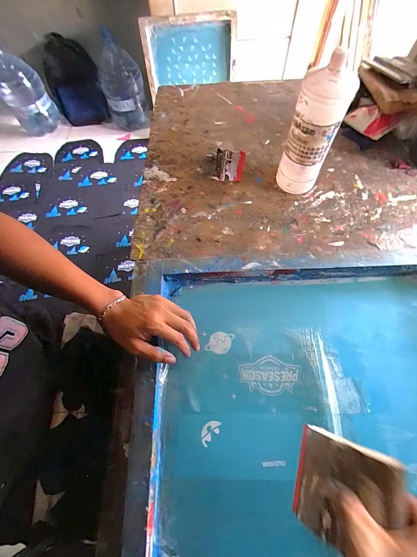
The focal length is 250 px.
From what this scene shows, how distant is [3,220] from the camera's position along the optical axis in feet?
1.184

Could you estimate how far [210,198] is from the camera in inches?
22.02

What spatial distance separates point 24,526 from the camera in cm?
38.4

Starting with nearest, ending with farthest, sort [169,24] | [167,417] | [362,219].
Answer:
[167,417] → [362,219] → [169,24]

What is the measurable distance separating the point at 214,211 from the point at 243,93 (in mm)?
418

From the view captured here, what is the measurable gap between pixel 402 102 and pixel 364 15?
1572 mm

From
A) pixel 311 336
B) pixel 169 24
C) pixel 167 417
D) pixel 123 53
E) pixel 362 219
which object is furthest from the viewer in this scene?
pixel 123 53

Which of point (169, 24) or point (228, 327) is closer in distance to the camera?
point (228, 327)

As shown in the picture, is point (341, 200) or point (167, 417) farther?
point (341, 200)

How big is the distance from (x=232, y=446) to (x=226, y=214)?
1.357 ft

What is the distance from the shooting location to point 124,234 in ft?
4.219

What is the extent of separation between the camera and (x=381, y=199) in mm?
538

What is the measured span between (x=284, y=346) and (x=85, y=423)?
34.5 cm

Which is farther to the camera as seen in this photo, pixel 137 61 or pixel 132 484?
pixel 137 61

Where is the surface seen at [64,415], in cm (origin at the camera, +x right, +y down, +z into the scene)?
(-22.3, 21.2, 39.4)

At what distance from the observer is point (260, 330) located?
427 millimetres

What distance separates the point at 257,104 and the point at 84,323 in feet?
2.364

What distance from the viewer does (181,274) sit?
440mm

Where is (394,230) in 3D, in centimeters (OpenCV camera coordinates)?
(36.8, -9.5, 50.5)

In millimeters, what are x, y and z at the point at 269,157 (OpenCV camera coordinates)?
(143, -287, 601)

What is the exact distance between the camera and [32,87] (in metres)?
1.429

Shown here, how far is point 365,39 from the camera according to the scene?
1.693 m

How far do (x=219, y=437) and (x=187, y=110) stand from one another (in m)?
0.772
